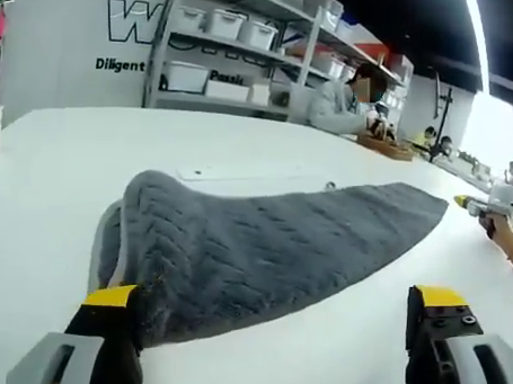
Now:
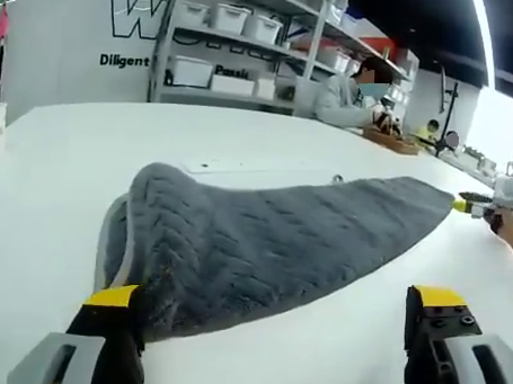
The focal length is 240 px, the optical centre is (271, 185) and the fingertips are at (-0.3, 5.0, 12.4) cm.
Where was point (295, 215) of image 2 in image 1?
[288, 222]
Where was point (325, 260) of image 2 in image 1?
[317, 267]
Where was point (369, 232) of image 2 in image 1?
[361, 239]
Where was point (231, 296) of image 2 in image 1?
[223, 303]
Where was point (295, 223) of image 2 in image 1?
[287, 230]
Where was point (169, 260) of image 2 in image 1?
[162, 267]
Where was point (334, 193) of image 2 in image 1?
[326, 200]
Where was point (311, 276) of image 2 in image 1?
[303, 283]
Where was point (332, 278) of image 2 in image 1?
[323, 285]
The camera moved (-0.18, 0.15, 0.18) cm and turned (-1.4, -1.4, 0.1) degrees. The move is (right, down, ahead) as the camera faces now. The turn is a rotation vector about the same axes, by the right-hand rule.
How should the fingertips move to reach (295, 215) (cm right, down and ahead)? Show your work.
In image 1: (288, 222)
Lens distortion: small
Corrected for the turn = (288, 222) rotated by (1.4, 1.4, -0.1) degrees = (294, 216)
Parallax in x = 294 - 295 = -1 px, too small to triangulate
Depth by eye ~ 26.5 cm
Right of the camera = (x - centre x) * depth / focal length = (295 - 271) * 26.5 / 240 = 2.6 cm
Down from the camera = (y - centre y) * depth / focal length = (215 - 185) * 26.5 / 240 = 3.3 cm
Offset = (right, down, depth) - fingertips = (2.6, 3.3, 26.5) - (-0.3, 5.0, 12.4) = (2.9, -1.7, 14.1) cm
Between the fingers? no
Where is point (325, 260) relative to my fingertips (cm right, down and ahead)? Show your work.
In image 1: (317, 267)
Lens distortion: small
Corrected for the turn = (317, 267) rotated by (1.4, 1.4, -0.1) degrees = (323, 261)
Parallax in x = 323 - 325 = -2 px, too small to triangulate
Depth by eye ~ 20.8 cm
Right of the camera ~ 4.9 cm
Down from the camera ~ 6.9 cm
Offset = (right, down, depth) - fingertips = (4.9, 6.9, 20.8) - (-0.3, 5.0, 12.4) = (5.2, 1.9, 8.4) cm
Between the fingers? no
